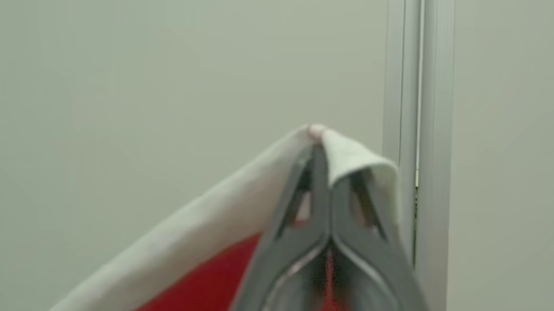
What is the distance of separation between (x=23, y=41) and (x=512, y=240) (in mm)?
721

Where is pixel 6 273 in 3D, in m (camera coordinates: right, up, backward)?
(-0.357, -0.156, -0.738)

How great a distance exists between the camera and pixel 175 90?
0.70 meters

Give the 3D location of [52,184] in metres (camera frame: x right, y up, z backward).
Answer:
(-0.299, -0.037, -0.737)

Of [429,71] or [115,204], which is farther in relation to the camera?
[115,204]

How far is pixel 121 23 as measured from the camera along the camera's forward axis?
0.75 metres

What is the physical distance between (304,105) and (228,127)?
0.10m

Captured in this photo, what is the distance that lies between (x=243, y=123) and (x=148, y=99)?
5.65 inches

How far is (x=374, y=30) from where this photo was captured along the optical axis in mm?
618

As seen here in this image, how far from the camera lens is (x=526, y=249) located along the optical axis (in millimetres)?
517

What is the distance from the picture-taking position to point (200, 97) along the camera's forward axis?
68.6cm

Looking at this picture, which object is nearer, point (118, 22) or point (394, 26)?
point (394, 26)

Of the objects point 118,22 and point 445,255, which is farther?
point 118,22

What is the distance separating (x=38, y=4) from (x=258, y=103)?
0.39 meters

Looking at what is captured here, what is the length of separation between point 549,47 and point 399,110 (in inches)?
6.97

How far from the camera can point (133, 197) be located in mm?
693

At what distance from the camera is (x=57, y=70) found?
76.9 cm

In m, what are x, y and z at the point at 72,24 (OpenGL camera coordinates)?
(-0.291, 0.189, -0.774)

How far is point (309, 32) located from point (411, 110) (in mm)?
167

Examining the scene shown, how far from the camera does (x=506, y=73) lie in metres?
0.55

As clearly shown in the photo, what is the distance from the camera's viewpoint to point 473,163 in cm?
55.0
